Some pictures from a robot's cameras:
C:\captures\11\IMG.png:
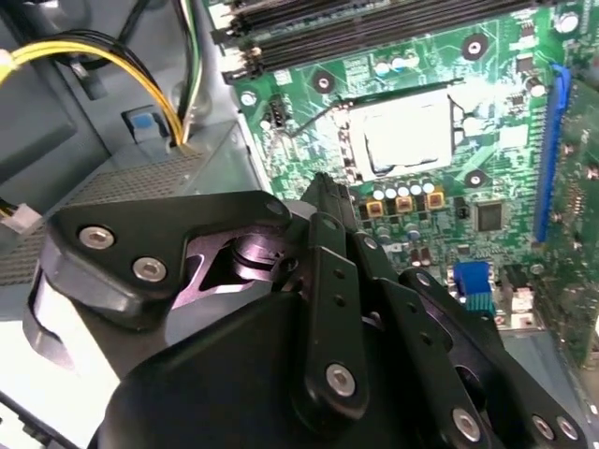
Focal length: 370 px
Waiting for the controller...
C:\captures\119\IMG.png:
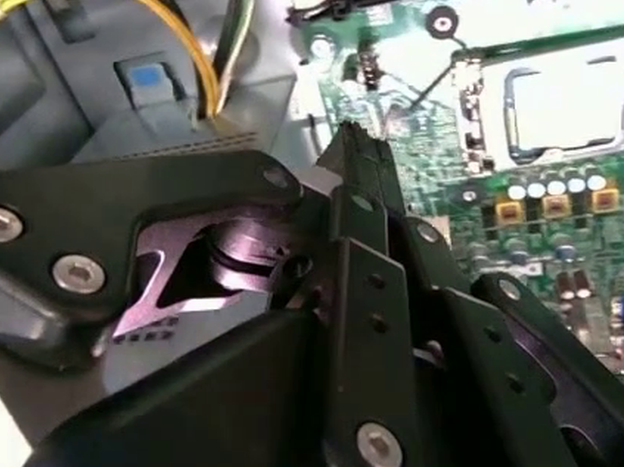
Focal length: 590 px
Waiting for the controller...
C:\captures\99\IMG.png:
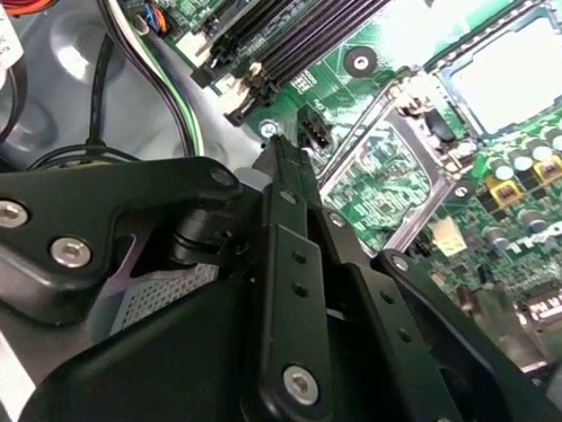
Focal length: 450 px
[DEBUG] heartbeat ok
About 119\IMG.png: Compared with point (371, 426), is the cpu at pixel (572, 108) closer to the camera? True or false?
false

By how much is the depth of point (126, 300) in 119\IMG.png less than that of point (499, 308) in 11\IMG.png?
174 mm

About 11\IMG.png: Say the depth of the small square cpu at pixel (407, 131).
201 mm

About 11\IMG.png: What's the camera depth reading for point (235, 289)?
109 mm

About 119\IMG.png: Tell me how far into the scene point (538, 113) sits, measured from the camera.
209 mm

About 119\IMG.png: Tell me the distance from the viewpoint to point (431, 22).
199 mm

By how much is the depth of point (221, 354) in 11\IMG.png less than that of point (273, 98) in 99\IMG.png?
99 mm

